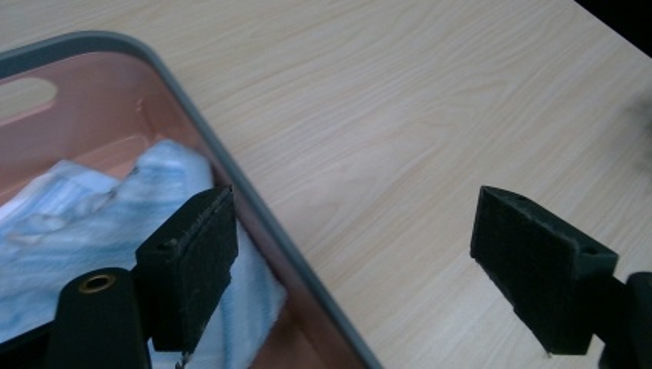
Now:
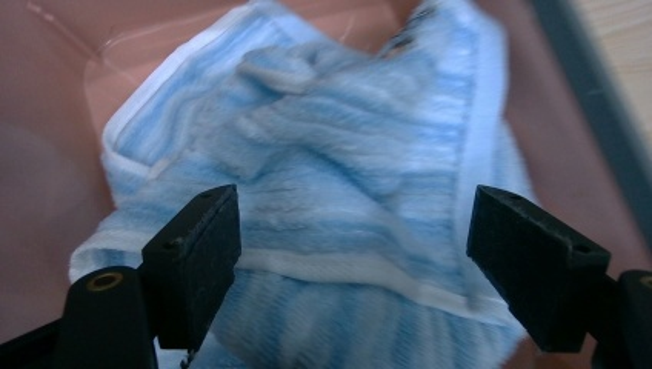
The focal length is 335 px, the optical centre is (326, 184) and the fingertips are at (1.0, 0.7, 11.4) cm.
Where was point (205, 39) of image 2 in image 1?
[9, 208]
